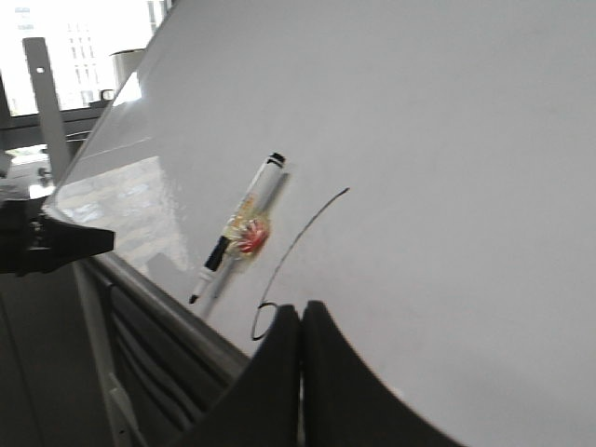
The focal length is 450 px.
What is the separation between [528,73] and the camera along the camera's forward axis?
0.908ft

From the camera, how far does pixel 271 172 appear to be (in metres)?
0.375

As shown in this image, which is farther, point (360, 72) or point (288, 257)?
point (360, 72)

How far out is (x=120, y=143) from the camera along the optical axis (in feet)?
2.444

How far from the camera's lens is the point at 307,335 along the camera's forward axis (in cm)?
9.3

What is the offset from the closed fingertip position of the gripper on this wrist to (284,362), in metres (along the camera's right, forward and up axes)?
(-0.004, -0.034, 0.005)

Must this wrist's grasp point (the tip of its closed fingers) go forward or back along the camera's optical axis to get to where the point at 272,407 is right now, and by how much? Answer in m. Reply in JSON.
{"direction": "back", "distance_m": 0.048}

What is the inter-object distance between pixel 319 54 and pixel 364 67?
0.074 metres

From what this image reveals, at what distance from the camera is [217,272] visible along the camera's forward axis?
385 mm

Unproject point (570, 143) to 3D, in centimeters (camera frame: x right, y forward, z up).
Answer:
(14.1, 24.2, 3.7)

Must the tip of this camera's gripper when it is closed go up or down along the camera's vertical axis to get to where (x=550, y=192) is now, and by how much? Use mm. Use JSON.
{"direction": "up", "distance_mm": 43}

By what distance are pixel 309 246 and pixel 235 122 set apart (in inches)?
8.73

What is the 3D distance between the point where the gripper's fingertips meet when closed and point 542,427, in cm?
14.3

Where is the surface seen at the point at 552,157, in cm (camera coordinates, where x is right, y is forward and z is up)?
(13.4, 24.5, 3.0)

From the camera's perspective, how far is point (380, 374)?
0.851 ft

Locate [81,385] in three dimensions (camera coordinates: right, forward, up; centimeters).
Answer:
(-53.3, 111.4, -41.5)

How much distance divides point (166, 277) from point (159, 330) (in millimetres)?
52

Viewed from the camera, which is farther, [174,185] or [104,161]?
[104,161]

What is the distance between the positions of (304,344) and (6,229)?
0.394 metres

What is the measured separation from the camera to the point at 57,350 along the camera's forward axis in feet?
3.531

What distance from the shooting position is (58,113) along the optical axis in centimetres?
79.4

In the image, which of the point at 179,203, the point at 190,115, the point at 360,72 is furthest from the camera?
the point at 190,115

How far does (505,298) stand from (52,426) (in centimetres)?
120.8

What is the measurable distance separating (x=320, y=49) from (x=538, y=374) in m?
0.349

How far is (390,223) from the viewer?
30.1cm

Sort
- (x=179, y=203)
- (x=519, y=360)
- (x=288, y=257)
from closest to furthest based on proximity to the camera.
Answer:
1. (x=519, y=360)
2. (x=288, y=257)
3. (x=179, y=203)

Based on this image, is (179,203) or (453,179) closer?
(453,179)
